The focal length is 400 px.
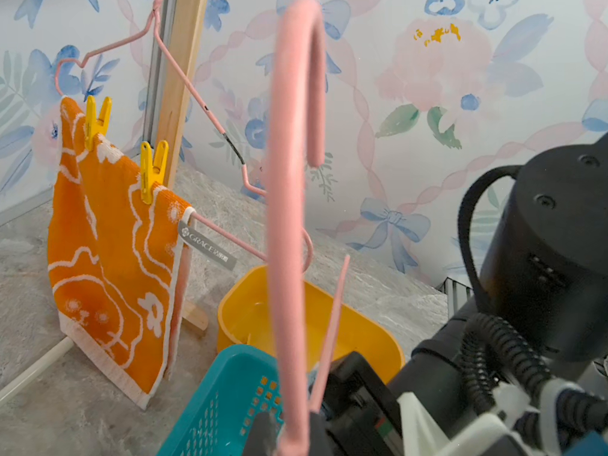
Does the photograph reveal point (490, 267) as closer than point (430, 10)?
Yes

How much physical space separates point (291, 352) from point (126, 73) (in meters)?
0.834

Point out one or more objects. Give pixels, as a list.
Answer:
- pink wire hanger (296, 207)

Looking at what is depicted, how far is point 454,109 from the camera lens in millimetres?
724

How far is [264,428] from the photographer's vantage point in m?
0.088

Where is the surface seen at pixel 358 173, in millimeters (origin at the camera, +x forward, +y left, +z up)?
(833, -109, 108)

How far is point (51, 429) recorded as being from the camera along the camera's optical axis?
0.413 m

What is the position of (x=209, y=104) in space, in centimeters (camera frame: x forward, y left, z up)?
(85.8, 20.8, 25.4)

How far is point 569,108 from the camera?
26.73 inches

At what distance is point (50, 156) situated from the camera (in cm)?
66.5

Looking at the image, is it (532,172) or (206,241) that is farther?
(206,241)

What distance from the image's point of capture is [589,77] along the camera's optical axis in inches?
25.63

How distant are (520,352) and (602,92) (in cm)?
70.6

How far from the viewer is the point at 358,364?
16.7 cm

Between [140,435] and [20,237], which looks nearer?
[140,435]

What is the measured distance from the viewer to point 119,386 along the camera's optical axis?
470 mm

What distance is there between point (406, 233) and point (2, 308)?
0.699 meters

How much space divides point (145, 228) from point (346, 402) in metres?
0.293
